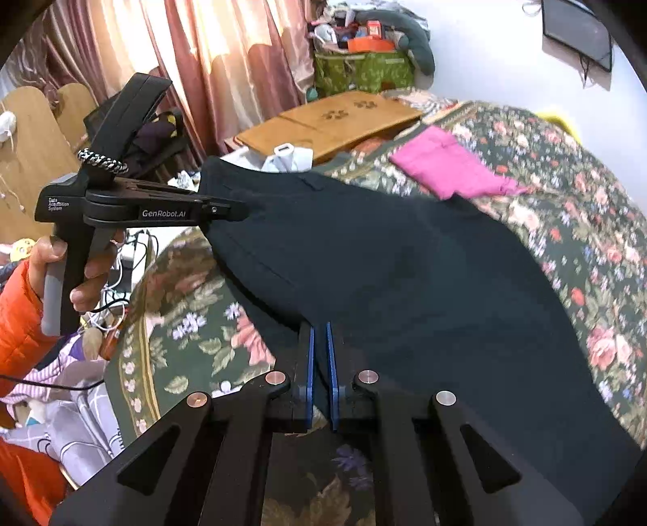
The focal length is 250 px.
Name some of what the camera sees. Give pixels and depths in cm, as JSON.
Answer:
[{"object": "pants", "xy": [404, 275], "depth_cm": 16.1}, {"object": "green bag", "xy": [364, 73], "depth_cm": 110.2}]

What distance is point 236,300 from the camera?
0.174 m

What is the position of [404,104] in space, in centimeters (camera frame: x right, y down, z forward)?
(29.5, -55.0, 66.9)

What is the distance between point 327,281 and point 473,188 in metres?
0.352

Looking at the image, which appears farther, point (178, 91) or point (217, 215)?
point (178, 91)

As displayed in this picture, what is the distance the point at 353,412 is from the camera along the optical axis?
67 mm

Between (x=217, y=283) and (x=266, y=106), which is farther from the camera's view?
(x=266, y=106)

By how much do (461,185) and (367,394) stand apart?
0.420 meters

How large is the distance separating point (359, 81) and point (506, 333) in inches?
61.82

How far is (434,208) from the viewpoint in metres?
0.236

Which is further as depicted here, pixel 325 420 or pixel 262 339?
pixel 262 339

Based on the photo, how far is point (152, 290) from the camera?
216mm

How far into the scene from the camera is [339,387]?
0.252 feet

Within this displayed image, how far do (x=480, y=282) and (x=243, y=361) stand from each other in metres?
0.176

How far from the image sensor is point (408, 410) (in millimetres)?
64

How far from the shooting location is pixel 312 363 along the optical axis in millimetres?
89

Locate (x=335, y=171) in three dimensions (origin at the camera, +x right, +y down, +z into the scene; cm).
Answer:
(3.3, -16.7, 40.7)

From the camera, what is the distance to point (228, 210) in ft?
0.639
